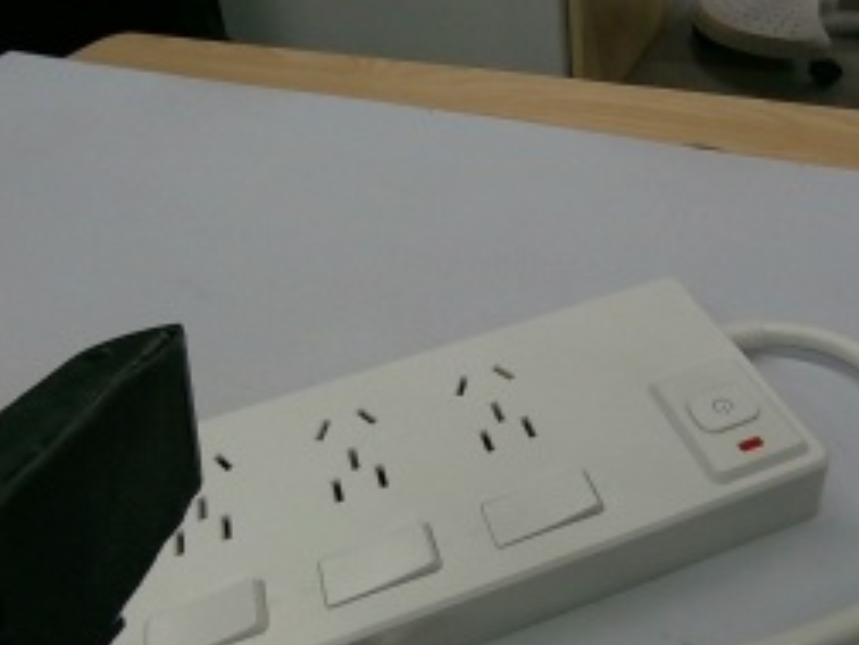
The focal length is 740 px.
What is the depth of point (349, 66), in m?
0.53
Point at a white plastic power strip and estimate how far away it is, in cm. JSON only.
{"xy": [468, 479], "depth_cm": 20.1}
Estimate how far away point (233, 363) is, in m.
0.28
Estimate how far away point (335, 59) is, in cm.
54.7
